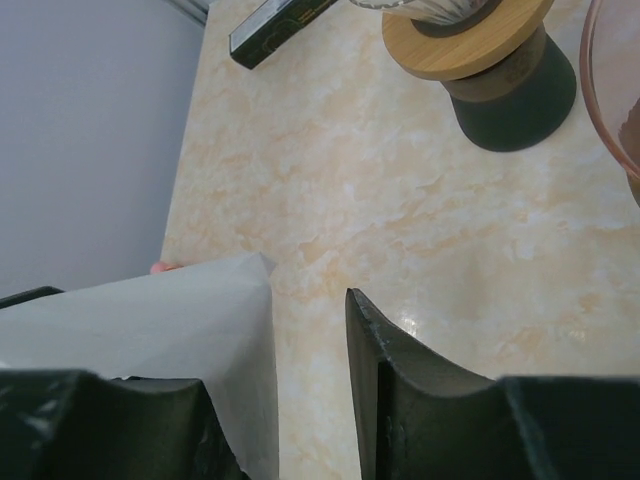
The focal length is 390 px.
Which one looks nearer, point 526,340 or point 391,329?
point 391,329

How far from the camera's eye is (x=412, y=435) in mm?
55

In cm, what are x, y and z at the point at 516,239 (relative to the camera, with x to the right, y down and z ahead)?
(15.5, -0.3, 30.8)

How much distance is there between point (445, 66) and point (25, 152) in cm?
59.3

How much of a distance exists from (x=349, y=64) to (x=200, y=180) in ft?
0.957

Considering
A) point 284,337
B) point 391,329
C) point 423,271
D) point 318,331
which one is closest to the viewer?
point 391,329

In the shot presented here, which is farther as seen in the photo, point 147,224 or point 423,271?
point 147,224

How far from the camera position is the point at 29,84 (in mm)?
553

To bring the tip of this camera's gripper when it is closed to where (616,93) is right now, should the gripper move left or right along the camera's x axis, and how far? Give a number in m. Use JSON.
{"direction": "right", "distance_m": 0.086}

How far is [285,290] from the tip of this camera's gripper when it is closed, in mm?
307

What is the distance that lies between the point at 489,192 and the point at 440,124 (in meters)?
0.086

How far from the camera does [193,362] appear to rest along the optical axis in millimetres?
79

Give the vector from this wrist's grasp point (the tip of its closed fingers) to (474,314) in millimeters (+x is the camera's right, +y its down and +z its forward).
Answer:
(129, 38, 167)

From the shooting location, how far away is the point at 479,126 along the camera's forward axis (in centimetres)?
31.1

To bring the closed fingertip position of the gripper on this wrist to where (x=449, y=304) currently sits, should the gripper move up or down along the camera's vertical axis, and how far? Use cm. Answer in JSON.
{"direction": "down", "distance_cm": 3.2}

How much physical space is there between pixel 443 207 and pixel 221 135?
38.8 cm

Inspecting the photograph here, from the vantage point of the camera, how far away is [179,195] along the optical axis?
644mm

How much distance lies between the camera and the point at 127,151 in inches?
25.96

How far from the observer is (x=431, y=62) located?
0.723 feet

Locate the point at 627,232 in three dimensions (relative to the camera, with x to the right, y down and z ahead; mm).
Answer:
(210, -7, 264)

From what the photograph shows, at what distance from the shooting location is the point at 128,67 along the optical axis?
0.658m

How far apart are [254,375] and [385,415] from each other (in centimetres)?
3.8

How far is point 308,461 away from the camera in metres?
0.385

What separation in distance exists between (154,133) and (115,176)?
0.109 meters

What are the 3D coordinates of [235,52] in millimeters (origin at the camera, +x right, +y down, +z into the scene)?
(-120, -271, 553)

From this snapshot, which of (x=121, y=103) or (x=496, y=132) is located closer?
(x=496, y=132)

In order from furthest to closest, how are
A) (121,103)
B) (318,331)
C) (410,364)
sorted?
(121,103) → (318,331) → (410,364)
